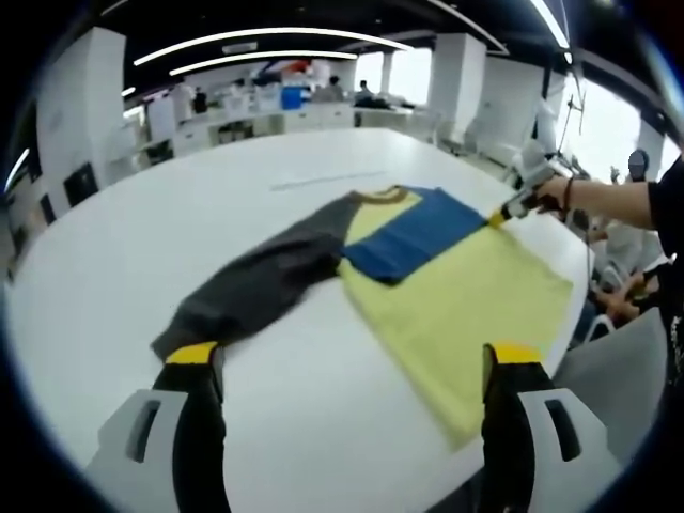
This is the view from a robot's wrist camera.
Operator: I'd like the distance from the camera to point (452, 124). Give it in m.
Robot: 3.214 m
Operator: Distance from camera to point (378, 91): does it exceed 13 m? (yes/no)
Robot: no
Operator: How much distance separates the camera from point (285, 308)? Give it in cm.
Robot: 23.9 cm
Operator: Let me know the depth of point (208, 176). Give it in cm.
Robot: 53.7 cm
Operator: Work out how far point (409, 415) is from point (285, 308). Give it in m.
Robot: 0.170 m
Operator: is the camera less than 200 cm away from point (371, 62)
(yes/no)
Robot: no
